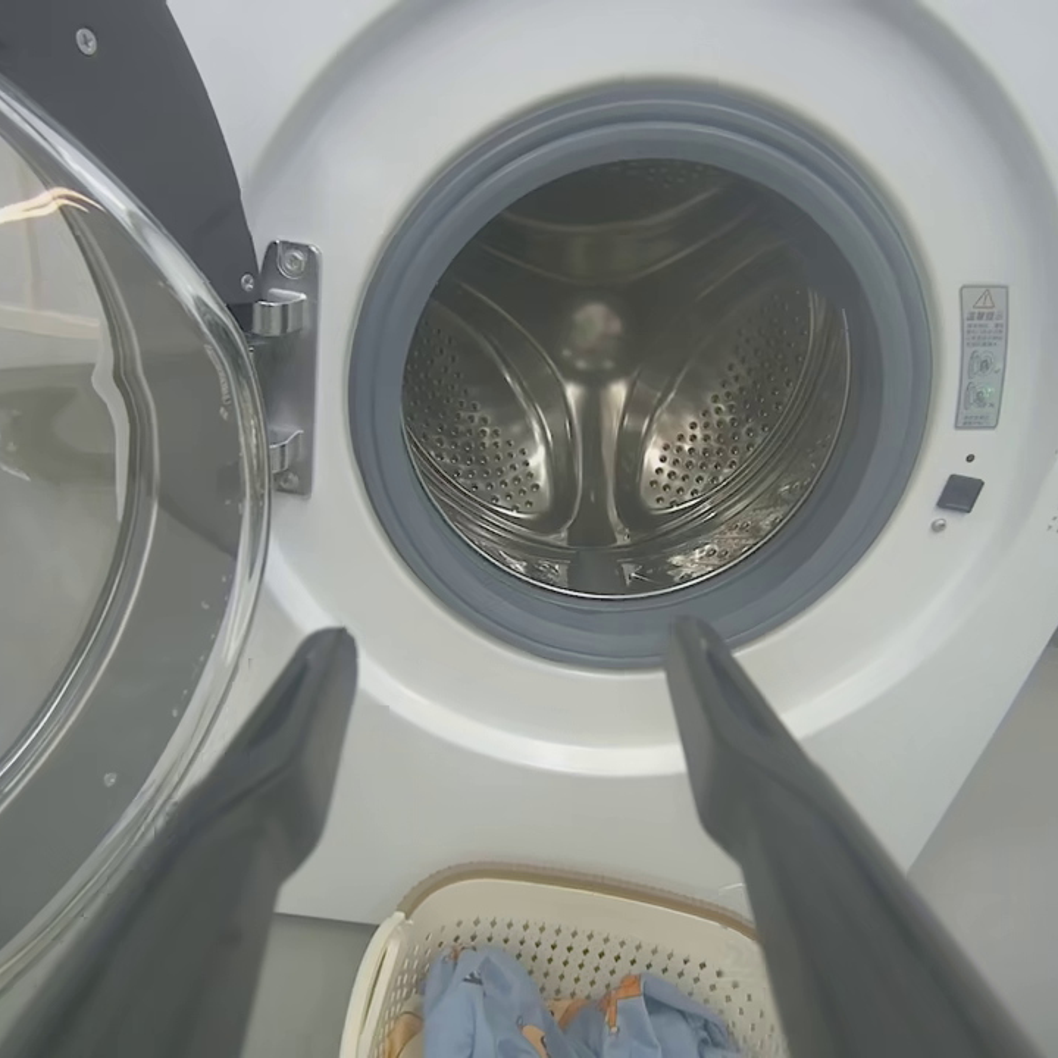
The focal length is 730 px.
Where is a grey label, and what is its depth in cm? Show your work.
Location: (983, 299)
Opposite edges: (980, 427), (985, 285)
Size in the image = √((985 - 980)² + (427 - 285)²) = 142 px
Real size ≈ 7.9 cm
Depth = focal length · real size / size in the image = 730 · 7.9 / 142 = 40.6 cm
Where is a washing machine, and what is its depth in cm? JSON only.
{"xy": [481, 332], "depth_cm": 42.3}
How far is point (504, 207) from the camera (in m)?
0.37
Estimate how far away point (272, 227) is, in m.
0.36
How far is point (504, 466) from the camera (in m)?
0.46
